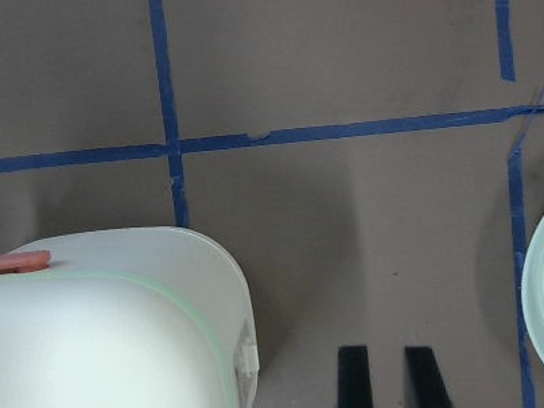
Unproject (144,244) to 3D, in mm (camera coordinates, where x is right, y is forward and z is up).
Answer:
(-76, 390, -24)

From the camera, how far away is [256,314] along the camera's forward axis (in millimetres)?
475

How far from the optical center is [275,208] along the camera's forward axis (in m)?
0.459

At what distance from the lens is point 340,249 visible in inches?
18.08

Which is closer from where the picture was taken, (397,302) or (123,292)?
(123,292)

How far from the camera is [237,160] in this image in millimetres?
455

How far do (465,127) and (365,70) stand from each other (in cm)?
8.2

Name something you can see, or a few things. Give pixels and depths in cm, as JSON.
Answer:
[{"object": "cooker", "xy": [66, 364], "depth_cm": 29.3}]

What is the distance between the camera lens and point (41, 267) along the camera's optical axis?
1.099 feet

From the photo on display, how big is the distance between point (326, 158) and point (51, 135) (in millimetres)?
198

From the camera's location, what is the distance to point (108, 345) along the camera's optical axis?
29.2cm

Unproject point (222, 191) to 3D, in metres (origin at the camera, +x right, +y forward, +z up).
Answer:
(-0.035, 0.461, 0.009)

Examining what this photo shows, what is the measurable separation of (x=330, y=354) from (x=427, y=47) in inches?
9.36

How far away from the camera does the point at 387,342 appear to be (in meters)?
0.468

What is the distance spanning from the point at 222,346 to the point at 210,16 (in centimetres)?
23.2

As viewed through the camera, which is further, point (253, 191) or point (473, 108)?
point (253, 191)

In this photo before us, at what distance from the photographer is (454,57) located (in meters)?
0.424

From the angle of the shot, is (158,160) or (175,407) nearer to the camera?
(175,407)
